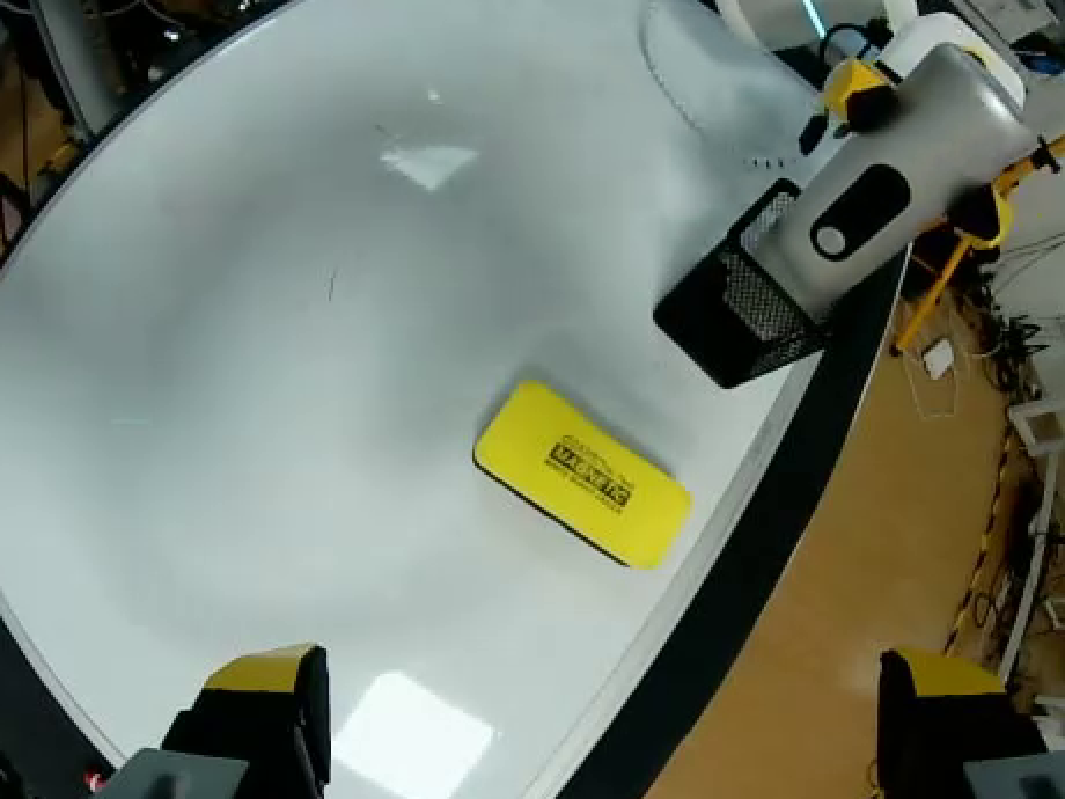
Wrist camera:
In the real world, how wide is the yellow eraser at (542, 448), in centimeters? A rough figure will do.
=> roughly 5 centimeters
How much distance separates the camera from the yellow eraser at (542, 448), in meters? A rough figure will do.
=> I'd say 0.24 meters.
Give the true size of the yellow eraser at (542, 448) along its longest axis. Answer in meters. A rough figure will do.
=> Around 0.11 meters, longest side.
